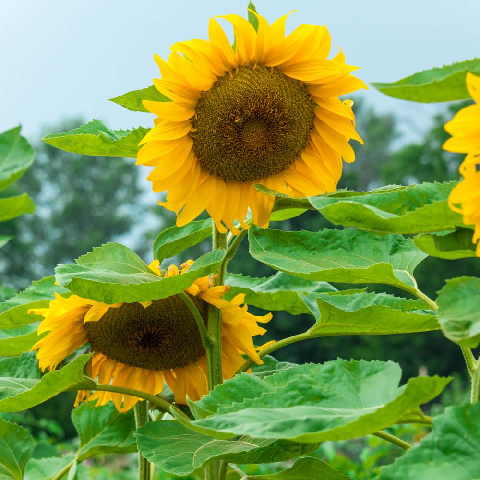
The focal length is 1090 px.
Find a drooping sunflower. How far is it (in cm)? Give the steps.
Pixel: (148, 341)
Endpoints: (33, 346), (265, 331)
Apparent size = √((265 - 33)² + (346 - 331)²) = 232 px
Physical size ≈ 28.4 cm
Distance from the camera = focal length · physical size / apparent size = 1090 · 28.4 / 232 = 133.4 cm
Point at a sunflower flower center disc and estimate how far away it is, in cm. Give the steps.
Pixel: (252, 124)
Endpoints: (198, 159), (306, 88)
Apparent size = √((306 - 198)² + (159 - 88)²) = 129 px
Physical size ≈ 15.4 cm
Distance from the camera = focal length · physical size / apparent size = 1090 · 15.4 / 129 = 130.1 cm
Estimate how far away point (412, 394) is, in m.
0.935
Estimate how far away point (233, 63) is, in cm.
129.2
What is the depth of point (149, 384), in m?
1.392
